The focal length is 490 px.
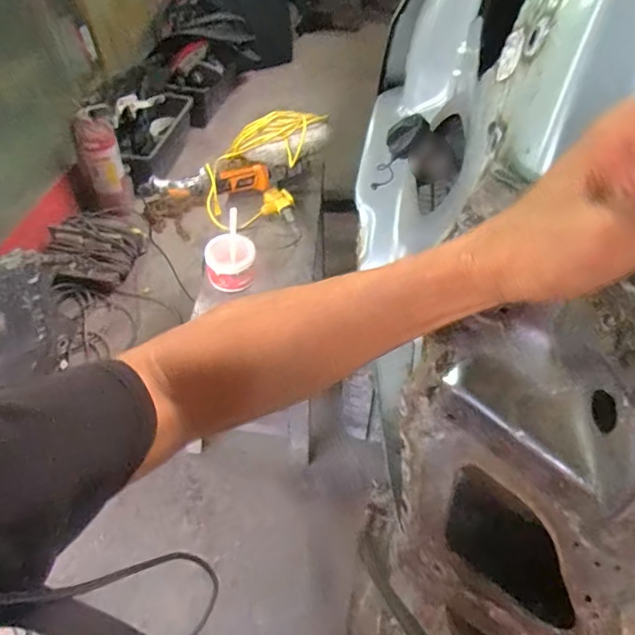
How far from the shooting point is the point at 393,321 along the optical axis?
0.29 meters

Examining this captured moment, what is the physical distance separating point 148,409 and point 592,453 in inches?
13.71

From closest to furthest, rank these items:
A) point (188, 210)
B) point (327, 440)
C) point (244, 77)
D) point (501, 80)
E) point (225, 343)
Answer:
point (225, 343) → point (501, 80) → point (327, 440) → point (188, 210) → point (244, 77)

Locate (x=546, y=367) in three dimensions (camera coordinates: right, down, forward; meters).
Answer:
(0.203, 0.043, 0.449)

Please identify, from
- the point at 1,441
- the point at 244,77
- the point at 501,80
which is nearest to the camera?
the point at 1,441

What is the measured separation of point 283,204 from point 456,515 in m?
0.78

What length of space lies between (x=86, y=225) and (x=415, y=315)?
1707 millimetres

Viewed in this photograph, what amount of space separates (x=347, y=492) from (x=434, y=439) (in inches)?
36.18

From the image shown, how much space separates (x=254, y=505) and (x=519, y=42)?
125.2cm

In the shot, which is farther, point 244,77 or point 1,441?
point 244,77

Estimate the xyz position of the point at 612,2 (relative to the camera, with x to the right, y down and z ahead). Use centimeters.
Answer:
(20.7, -22.1, 33.1)

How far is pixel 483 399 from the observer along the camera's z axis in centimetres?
46.1

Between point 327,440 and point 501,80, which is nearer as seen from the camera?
point 501,80

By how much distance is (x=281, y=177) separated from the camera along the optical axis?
1231 millimetres

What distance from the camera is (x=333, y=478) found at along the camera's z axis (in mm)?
1404

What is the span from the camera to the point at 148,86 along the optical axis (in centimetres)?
216.6

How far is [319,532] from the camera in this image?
4.308ft

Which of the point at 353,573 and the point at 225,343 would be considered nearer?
the point at 225,343

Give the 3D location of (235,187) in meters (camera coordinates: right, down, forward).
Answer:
(-0.207, -0.332, 1.211)

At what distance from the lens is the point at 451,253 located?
260 millimetres

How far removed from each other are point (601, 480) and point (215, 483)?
3.806 ft

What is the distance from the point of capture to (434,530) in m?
0.55

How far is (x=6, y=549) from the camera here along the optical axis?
0.779 ft
